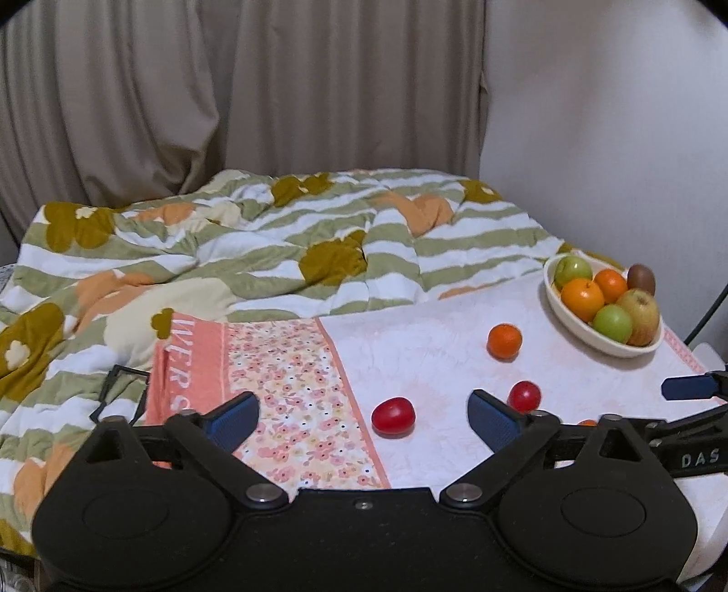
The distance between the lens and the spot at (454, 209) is one hundred centimetres.
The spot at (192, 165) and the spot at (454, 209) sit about ninety-three centimetres from each other.
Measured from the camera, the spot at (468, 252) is eighty-five centimetres away.
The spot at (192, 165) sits one hundred three centimetres from the camera.
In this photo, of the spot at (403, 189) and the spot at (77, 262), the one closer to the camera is the spot at (77, 262).
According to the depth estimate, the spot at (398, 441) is twenty-seven centimetres from the camera.
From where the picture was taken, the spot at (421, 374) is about thirty-two centimetres away.
